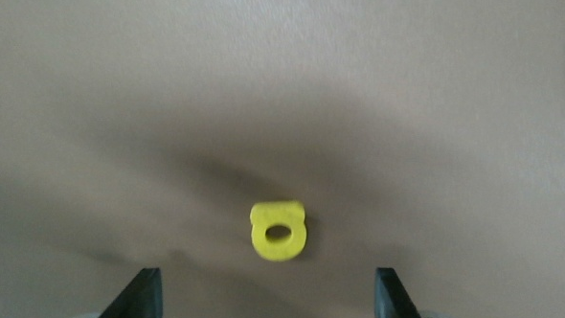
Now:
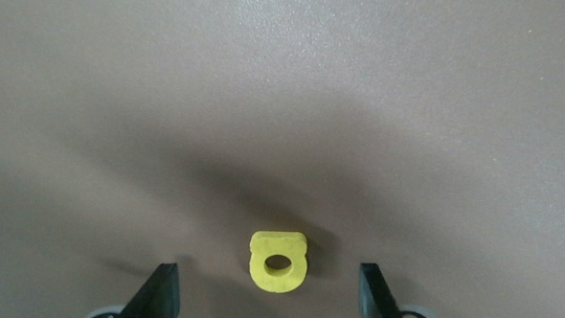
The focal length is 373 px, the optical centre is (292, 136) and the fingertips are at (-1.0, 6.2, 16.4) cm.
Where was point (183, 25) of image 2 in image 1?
[165, 10]
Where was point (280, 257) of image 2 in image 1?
[280, 226]
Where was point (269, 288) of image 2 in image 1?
[272, 257]
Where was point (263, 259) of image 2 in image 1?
[264, 229]
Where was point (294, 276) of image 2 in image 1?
[295, 243]
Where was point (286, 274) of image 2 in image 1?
[287, 242]
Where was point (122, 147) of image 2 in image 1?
[116, 135]
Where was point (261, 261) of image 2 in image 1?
[262, 232]
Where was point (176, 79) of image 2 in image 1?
[164, 64]
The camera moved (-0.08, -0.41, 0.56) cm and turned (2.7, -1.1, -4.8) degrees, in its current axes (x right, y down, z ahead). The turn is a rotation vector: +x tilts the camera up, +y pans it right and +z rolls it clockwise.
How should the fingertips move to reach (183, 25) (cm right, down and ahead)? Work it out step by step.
Same point in image 1: (165, 10)
Lens distortion: small
Without the rotation = (165, 10) rotated by (-2.7, 1.1, 4.8) degrees = (185, 20)
Disparity in y = 20 - 25 = -5 px, too small to triangulate
Depth ~ 15.0 cm
Right of the camera = (x - centre x) * depth / focal length = (183 - 292) * 15.0 / 373 = -4.4 cm
Down from the camera = (y - centre y) * depth / focal length = (25 - 136) * 15.0 / 373 = -4.5 cm
Offset = (right, down, depth) - fingertips = (-4.4, -4.5, 15.0) - (-1.0, 6.2, 16.4) = (-3.4, -10.7, -1.4) cm
If I closed now, would that point be between the fingertips? no
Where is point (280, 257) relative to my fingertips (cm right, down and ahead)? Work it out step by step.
Same point in image 1: (280, 226)
Lens distortion: small
Without the rotation = (280, 226) rotated by (-2.7, 1.1, 4.8) degrees = (279, 244)
Disparity in y = 244 - 257 = -13 px
Pixels from centre = 244 - 136 = 108 px
Depth = (focal length * move down - pixels from centre * move ahead) / disparity = (373 * (-0.41) - 108 * 0.56) / (-13) = (-152.93 - 60.48) / (-13) = -213.41 / (-13) = 16.4 cm
Right of the camera = (x - centre x) * depth / focal length = (280 - 292) * 16.4 / 373 = -0.5 cm
Down from the camera = (y - centre y) * depth / focal length = (257 - 136) * 16.4 / 373 = 5.3 cm
Offset = (right, down, depth) - fingertips = (-0.5, 5.3, 16.4) - (-1.0, 6.2, 16.4) = (0.5, -0.9, 0.0) cm
If I closed now, would that point be between the fingertips? yes
